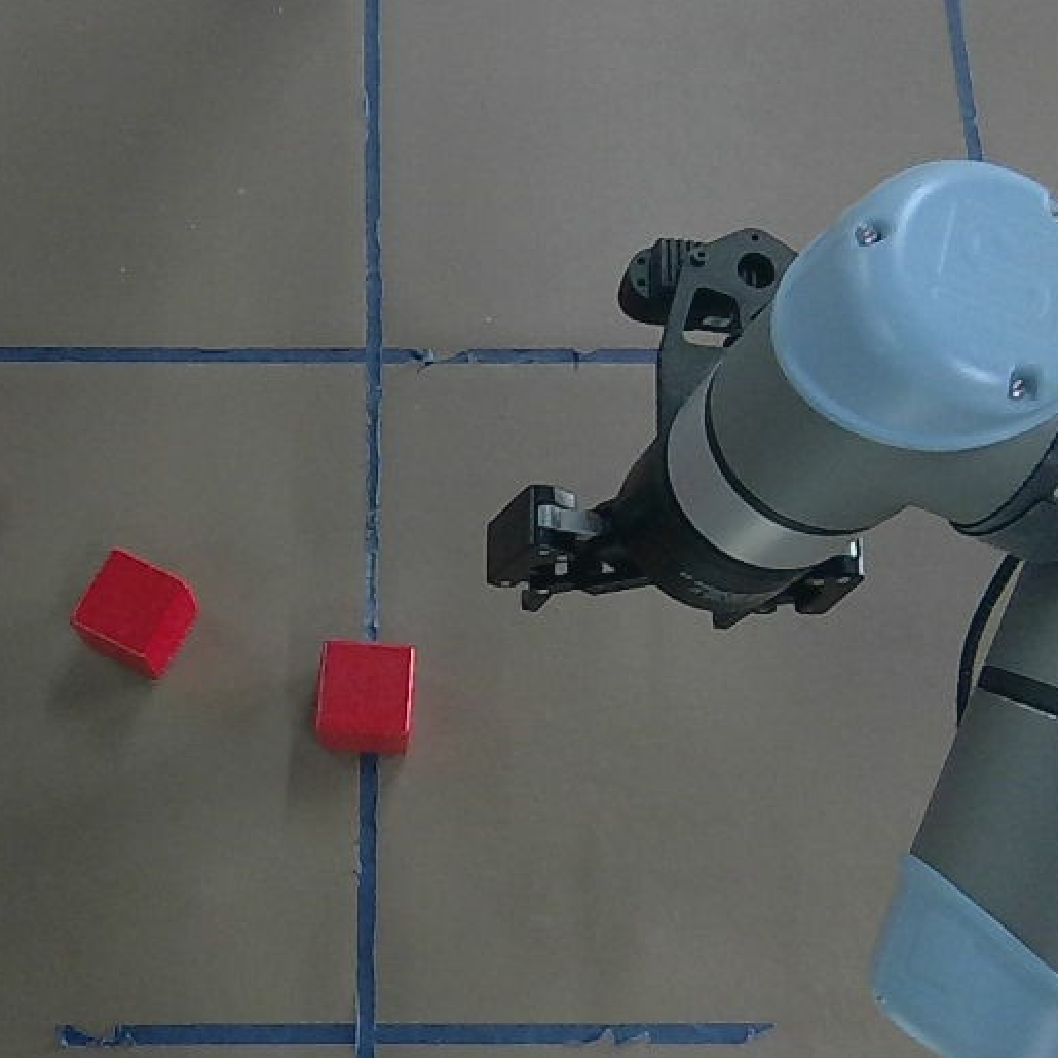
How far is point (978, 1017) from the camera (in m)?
0.40
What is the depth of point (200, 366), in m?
0.90
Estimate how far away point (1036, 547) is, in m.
0.42
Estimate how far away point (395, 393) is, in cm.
88.6
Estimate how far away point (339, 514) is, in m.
0.86
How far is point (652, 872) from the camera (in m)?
0.79
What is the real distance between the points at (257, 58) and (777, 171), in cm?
35.8
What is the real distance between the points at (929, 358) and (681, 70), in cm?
67.0
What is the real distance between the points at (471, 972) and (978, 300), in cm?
51.0
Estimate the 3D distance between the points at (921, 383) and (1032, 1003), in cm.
17.5
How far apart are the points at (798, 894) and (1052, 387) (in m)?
0.49
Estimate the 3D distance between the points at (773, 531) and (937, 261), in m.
0.12
